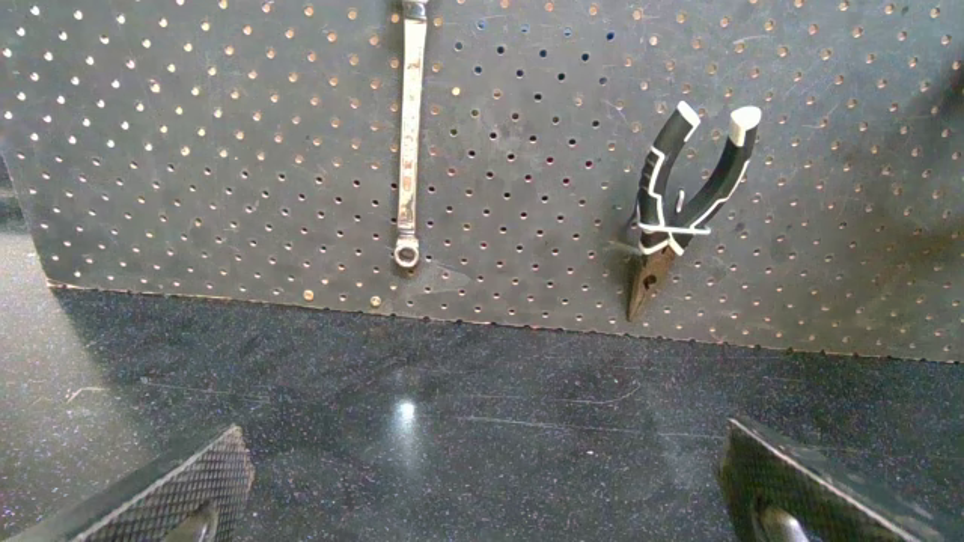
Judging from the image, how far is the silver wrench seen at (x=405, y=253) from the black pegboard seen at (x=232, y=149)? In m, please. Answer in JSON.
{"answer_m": 0.138}
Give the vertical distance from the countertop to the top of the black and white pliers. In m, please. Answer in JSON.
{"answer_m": 0.177}
